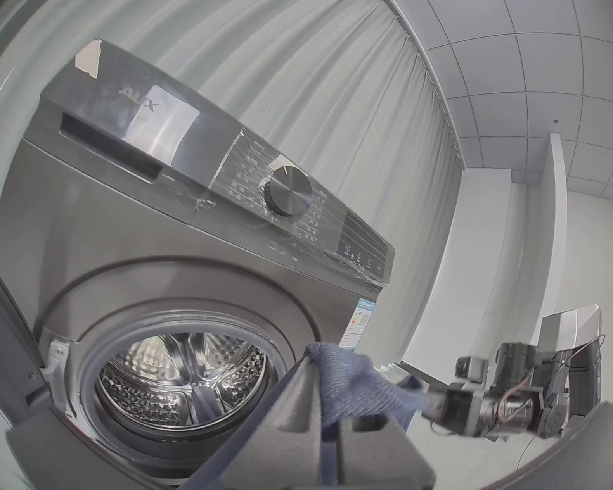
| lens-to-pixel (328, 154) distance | 0.93 metres |
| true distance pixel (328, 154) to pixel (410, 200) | 0.89 metres |
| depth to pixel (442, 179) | 1.84 metres |
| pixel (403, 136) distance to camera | 1.28 metres |
